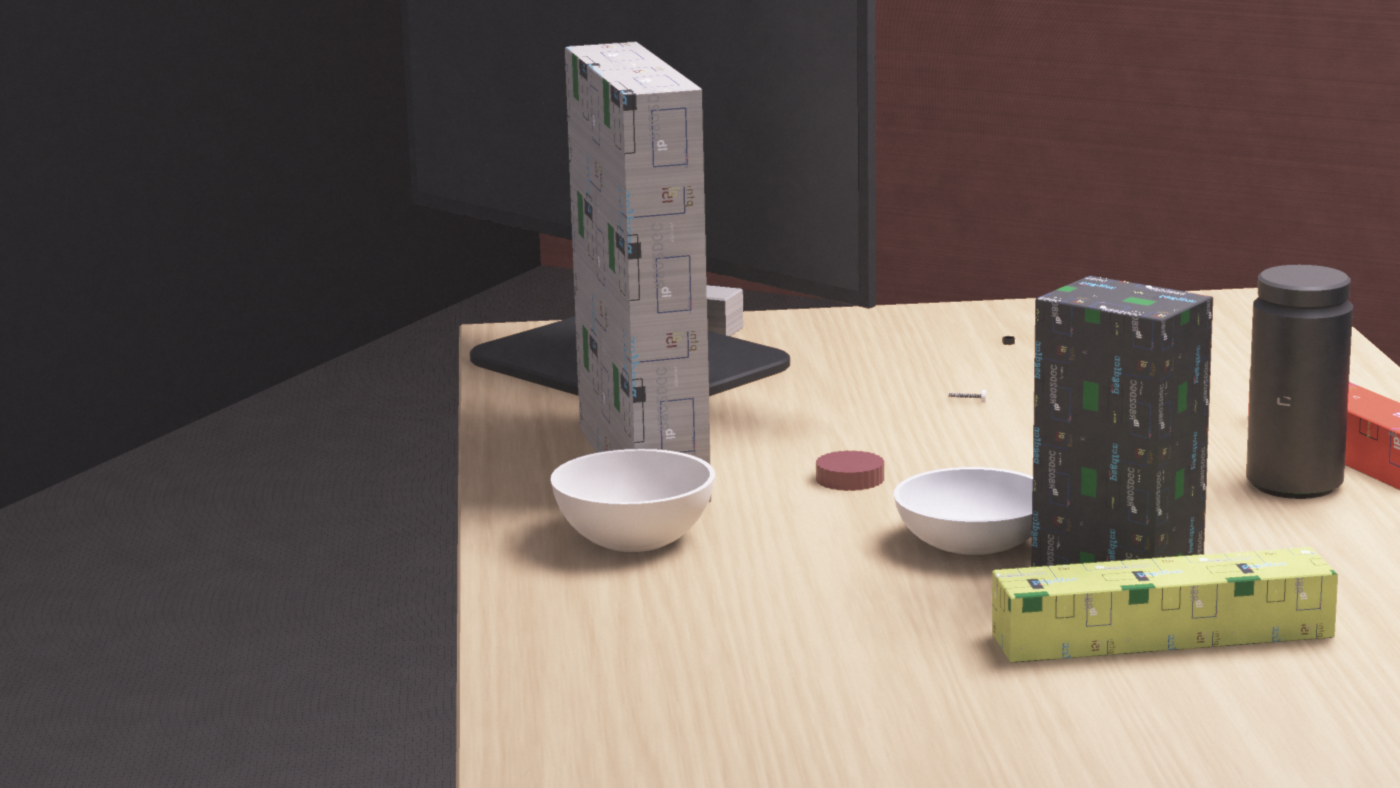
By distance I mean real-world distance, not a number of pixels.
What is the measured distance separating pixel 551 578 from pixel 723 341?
0.493 meters

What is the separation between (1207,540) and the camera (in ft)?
5.587

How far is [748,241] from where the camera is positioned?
1.970 meters

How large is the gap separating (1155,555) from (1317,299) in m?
0.240

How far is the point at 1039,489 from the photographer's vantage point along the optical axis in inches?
64.55

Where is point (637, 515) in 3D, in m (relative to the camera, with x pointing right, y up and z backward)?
(-0.039, -0.076, -1.669)

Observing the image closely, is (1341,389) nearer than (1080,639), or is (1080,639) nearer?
(1080,639)

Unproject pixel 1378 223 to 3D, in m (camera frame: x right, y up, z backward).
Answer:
(1.312, 0.330, -5.135)

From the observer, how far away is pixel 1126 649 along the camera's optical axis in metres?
1.531

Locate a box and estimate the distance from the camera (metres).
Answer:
(1120,423), 1.590 metres

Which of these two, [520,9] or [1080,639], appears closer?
[1080,639]

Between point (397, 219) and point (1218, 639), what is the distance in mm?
4167

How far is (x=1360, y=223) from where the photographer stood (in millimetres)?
5152

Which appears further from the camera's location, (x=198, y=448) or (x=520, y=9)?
(x=198, y=448)

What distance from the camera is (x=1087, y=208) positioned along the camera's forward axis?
5415 millimetres

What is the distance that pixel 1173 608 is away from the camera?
60.14 inches

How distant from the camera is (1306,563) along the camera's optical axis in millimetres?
1551

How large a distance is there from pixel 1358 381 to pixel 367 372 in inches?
138.42
